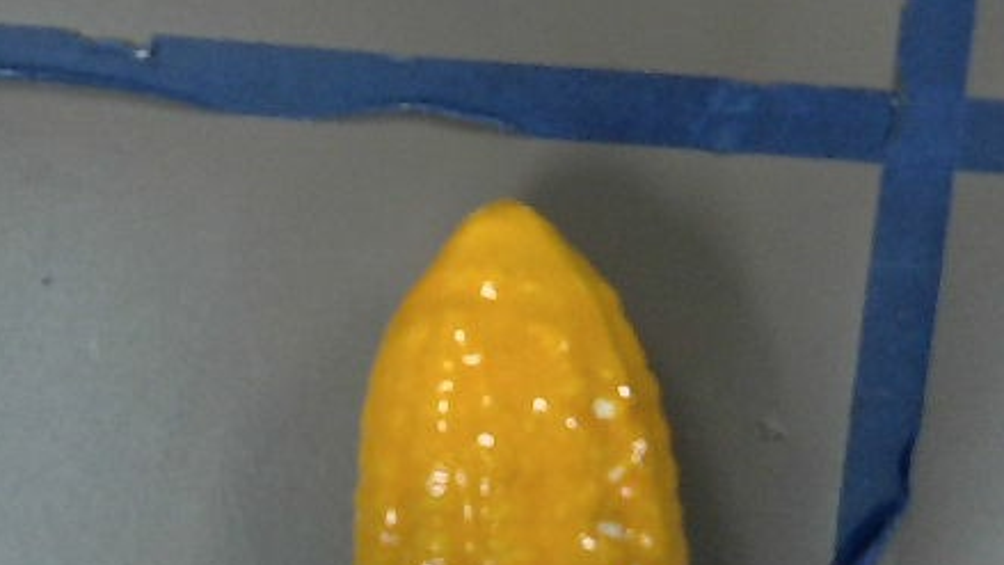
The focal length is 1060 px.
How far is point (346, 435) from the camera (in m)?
0.150
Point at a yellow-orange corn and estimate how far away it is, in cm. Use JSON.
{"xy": [520, 536], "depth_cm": 11.4}
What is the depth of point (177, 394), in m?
0.149
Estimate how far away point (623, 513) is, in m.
0.116
